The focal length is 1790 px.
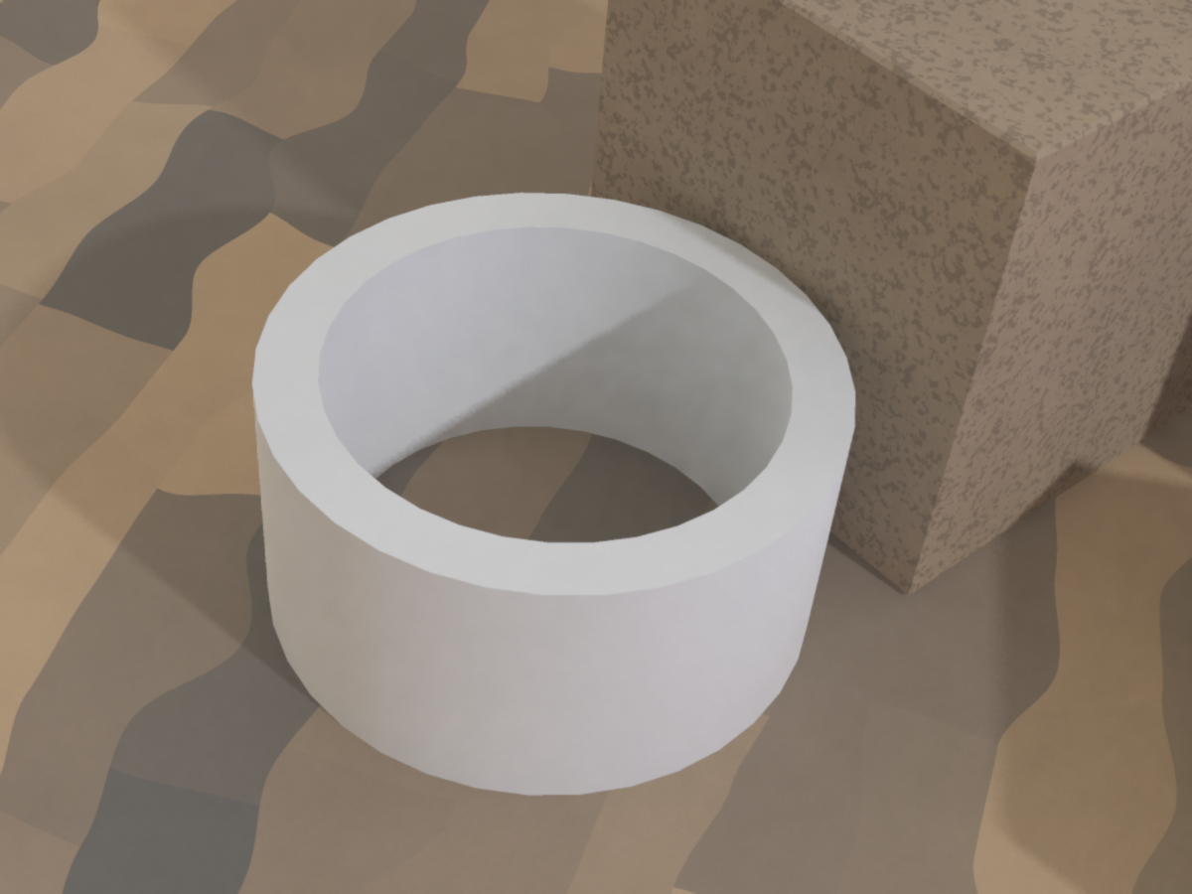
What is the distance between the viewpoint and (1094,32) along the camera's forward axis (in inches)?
11.14

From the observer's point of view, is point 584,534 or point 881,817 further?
point 584,534

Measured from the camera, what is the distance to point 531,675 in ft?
0.868

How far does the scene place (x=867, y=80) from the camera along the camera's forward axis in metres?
0.276

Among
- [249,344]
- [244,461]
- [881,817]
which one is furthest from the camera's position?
[249,344]

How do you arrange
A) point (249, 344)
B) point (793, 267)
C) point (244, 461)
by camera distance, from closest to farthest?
1. point (793, 267)
2. point (244, 461)
3. point (249, 344)

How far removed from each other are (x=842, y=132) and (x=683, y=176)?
0.143 feet

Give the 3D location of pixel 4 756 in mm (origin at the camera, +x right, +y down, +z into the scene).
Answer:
(-94, 49, 283)

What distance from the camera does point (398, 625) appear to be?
0.265 meters

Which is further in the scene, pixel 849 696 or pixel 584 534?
pixel 584 534

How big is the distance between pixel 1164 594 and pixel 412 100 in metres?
0.209

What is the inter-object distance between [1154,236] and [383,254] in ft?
0.428

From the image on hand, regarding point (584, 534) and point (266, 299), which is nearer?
point (584, 534)

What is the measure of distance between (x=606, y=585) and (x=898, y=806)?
7.0 cm

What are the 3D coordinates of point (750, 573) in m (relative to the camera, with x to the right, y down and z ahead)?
(0.023, 0.019, 0.264)

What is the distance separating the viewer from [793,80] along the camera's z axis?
289 millimetres

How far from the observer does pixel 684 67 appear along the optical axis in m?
0.309

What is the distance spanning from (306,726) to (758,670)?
0.243 feet

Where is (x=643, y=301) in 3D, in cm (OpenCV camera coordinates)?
(0.8, -2.6, 32.1)

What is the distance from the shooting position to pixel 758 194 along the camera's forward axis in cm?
30.8

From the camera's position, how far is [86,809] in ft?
0.909

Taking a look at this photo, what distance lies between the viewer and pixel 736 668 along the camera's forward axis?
280mm

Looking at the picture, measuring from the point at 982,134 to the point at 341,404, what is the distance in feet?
0.383
